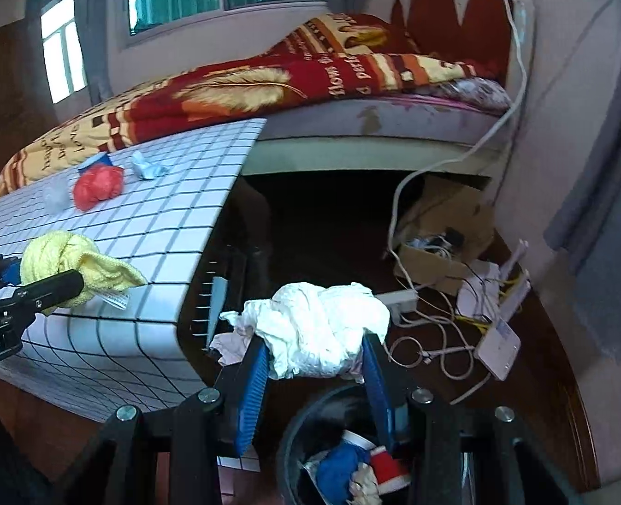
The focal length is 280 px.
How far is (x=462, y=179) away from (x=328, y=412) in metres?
0.809

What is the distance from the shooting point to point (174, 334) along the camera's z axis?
7.29 inches

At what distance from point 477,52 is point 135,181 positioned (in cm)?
102.8

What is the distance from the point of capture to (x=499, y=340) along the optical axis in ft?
1.851

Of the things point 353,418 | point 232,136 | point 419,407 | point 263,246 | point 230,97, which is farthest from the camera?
point 263,246

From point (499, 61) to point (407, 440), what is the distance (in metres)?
0.955

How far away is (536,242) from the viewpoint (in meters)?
0.623

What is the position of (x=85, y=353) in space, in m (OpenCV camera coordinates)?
(-0.216, 0.092, 0.194)

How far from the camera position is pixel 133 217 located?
1.018 ft

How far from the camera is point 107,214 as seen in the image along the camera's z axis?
0.329m

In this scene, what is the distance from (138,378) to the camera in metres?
0.231

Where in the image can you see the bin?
[297, 495]

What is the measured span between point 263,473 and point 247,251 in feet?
1.828

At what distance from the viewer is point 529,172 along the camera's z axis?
2.028 ft

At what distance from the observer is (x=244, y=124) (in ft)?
1.824

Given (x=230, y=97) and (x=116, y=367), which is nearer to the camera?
(x=116, y=367)

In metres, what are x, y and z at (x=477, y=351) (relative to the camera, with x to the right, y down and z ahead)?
(0.392, 0.228, 0.551)

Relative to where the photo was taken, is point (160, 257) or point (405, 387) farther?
point (160, 257)
